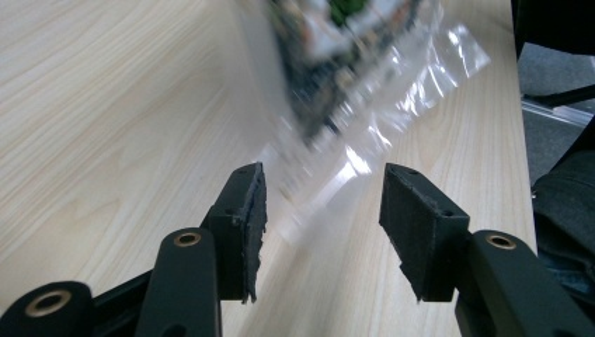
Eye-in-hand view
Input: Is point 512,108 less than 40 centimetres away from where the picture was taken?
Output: Yes.
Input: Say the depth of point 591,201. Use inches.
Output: 9.8
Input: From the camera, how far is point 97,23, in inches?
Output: 10.6
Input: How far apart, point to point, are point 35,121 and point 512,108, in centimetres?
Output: 35.9
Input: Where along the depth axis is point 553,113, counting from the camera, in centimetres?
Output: 123.9
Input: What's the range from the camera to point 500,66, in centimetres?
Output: 28.3
